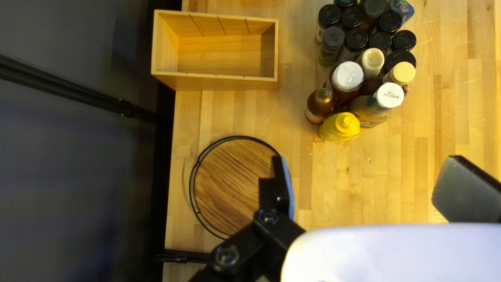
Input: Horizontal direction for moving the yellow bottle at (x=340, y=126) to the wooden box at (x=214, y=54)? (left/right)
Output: left
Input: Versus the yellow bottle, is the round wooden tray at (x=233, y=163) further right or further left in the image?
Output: left
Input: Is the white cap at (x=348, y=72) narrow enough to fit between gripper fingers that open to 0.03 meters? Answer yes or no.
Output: No
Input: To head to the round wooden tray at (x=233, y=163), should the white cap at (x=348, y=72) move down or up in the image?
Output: down
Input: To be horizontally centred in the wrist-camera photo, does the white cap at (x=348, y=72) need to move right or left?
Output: left
